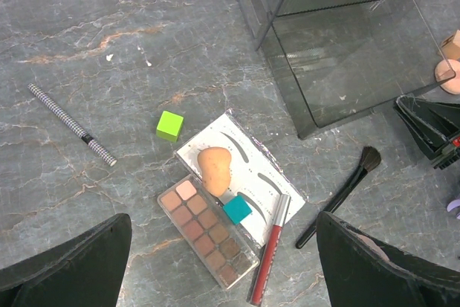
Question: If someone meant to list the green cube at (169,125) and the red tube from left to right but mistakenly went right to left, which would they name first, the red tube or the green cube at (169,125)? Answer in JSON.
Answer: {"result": "the red tube"}

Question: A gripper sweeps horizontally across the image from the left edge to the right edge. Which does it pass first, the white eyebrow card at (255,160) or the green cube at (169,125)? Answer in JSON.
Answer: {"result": "the green cube"}

